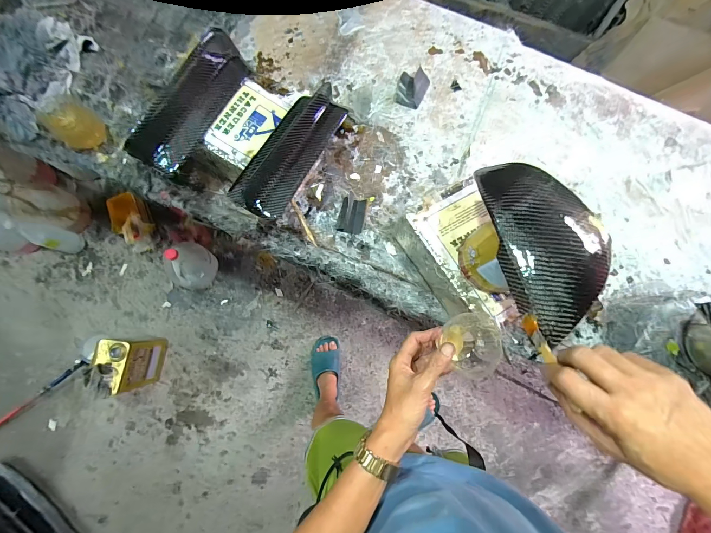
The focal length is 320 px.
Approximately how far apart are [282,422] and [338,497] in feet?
3.242

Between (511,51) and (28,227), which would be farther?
(28,227)

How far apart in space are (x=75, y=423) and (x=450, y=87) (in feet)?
5.183

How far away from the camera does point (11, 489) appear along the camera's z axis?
1.084 metres

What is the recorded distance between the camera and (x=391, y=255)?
0.625m

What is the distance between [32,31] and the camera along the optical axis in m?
0.651

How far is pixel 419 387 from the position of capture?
0.372 metres

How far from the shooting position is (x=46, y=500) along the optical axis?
3.640 feet

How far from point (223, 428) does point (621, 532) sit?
5.043 ft

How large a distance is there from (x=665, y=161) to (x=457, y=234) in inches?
20.59

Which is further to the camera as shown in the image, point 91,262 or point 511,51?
point 91,262

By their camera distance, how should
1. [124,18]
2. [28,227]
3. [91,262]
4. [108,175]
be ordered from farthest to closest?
[91,262] → [28,227] → [124,18] → [108,175]

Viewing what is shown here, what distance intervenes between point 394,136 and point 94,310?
1.286 meters

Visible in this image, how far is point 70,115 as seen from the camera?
0.601 metres

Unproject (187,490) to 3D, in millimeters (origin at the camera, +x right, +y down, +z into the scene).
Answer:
(-605, 806, 1167)

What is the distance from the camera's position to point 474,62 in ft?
2.362

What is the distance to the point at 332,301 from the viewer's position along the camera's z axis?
132.1 centimetres

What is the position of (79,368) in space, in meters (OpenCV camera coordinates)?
(-0.980, 0.361, 1.152)

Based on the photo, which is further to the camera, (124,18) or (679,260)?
(124,18)

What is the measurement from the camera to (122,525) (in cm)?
113.1

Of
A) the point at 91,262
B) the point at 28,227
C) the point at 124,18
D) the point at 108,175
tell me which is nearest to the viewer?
the point at 108,175

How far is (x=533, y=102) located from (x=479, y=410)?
107.7cm

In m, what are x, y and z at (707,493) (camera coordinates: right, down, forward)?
(0.251, 0.162, 0.231)
